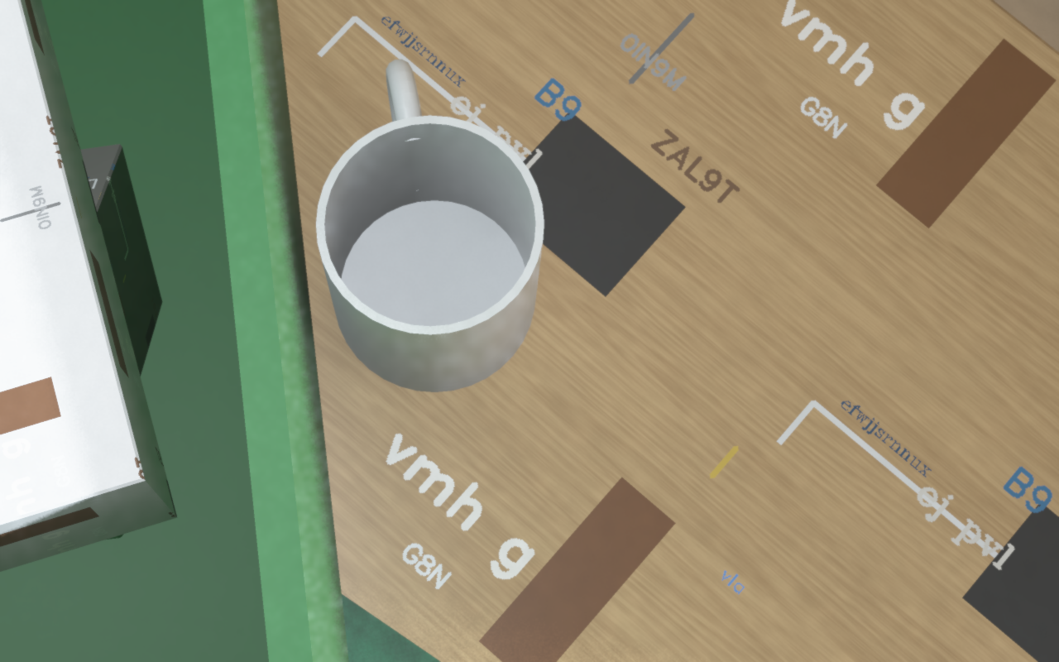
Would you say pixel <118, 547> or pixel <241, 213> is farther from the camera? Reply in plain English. Pixel <118, 547>.
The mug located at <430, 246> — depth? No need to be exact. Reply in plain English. Somewhere near 854mm.
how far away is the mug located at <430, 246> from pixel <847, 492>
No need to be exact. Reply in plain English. Approximately 192mm.
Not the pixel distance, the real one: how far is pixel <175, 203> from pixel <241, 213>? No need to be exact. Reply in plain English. Close to 233mm.
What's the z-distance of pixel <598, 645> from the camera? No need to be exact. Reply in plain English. The camera is 822mm from pixel <598, 645>.
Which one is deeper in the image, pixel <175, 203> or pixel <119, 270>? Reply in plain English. The farther one is pixel <175, 203>.
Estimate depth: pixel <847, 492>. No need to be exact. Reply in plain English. Around 839mm.
